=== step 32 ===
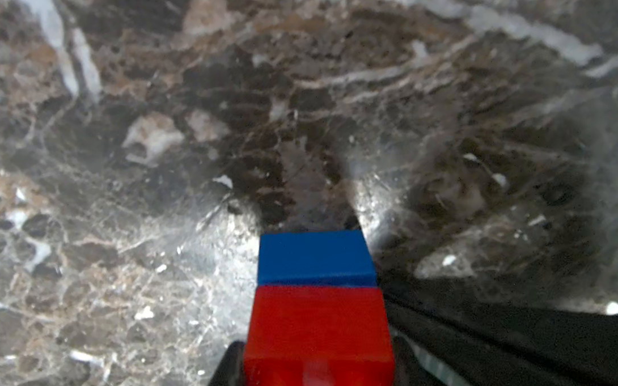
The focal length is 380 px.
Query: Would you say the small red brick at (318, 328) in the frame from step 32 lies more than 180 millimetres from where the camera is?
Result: No
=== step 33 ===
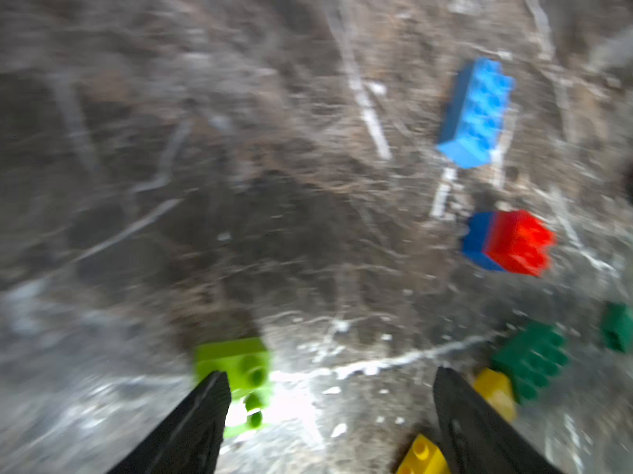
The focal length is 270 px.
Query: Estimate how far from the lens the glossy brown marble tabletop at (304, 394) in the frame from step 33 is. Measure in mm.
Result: 149
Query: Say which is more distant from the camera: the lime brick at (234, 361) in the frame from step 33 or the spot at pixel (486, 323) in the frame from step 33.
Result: spot at pixel (486, 323) in the frame from step 33
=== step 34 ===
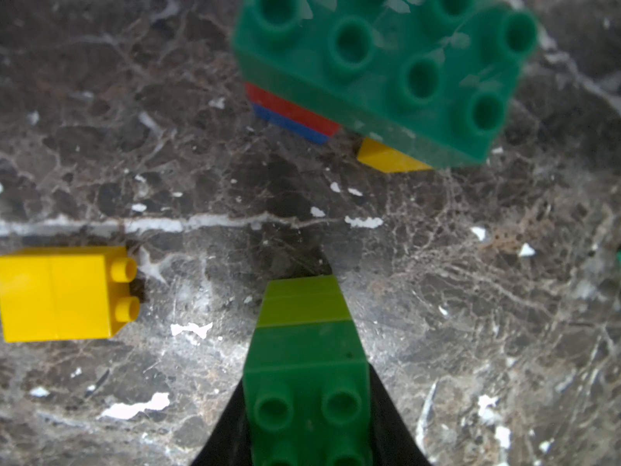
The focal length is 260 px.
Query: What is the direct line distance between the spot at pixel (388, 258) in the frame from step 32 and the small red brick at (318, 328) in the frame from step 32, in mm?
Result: 43
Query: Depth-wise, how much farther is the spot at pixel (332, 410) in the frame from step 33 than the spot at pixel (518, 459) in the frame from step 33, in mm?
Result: 99
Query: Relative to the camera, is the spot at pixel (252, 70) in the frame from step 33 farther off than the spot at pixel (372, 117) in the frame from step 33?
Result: No
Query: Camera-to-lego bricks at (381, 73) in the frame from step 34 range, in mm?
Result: 56
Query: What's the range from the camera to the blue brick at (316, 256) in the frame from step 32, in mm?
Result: 109
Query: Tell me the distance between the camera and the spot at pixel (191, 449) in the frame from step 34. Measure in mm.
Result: 131
